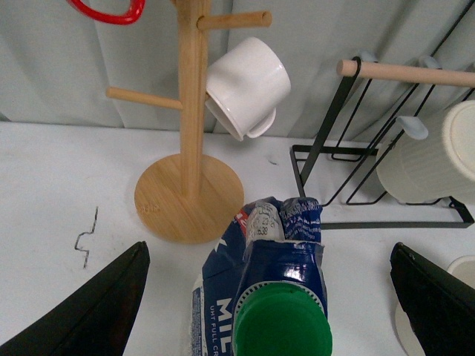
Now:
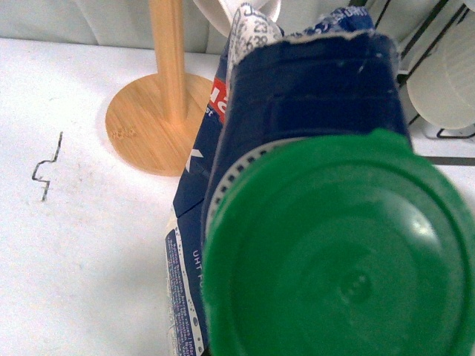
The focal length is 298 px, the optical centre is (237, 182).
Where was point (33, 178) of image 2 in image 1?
[76, 248]
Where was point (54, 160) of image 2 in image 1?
[92, 232]
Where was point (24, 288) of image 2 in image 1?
hidden
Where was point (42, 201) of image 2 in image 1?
[84, 268]
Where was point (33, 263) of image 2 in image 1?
hidden
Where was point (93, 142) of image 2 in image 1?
[123, 215]
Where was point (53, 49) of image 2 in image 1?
[87, 132]
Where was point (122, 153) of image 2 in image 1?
[149, 226]
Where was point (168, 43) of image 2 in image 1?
[192, 148]
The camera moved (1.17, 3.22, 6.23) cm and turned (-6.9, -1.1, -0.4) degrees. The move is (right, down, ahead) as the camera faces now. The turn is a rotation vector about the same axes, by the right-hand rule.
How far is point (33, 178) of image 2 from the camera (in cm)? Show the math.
Same point in image 1: (76, 248)
Lens distortion: small
Without the rotation = (76, 248) rotated by (6.9, 1.1, 0.4) degrees = (86, 210)
Shift in x = 86 - 33 = 53 px
Pixels from centre = 86 - 237 = -151 px
Depth = (focal length × move right - pixels from centre × move ahead) / shift = (298 × 1.17 - (-151) × 6.23) / 53 = (348.66 - (-940.73)) / 53 = 1289.39 / 53 = 24.3 cm
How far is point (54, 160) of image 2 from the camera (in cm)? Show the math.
Same point in image 1: (92, 232)
Lens distortion: small
Without the rotation = (92, 232) rotated by (6.9, 1.1, 0.4) degrees = (101, 194)
Shift in x = 101 - 54 = 47 px
Pixels from centre = 101 - 237 = -136 px
Depth = (focal length × move right - pixels from centre × move ahead) / shift = (298 × 1.17 - (-136) × 6.23) / 47 = (348.66 - (-847.28)) / 47 = 1195.94 / 47 = 25.4 cm
